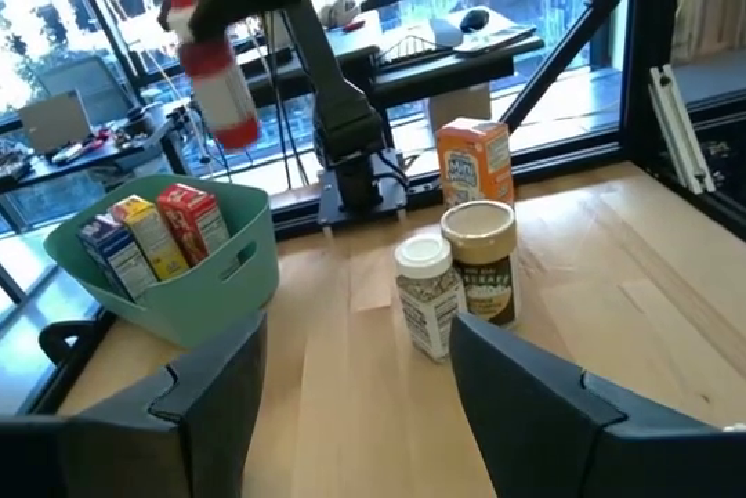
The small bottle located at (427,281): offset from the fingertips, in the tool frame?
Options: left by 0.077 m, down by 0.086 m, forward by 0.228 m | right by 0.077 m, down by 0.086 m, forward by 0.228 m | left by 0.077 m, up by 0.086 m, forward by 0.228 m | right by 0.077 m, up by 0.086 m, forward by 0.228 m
right by 0.077 m, down by 0.086 m, forward by 0.228 m
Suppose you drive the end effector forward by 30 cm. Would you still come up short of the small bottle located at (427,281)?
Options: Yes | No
No
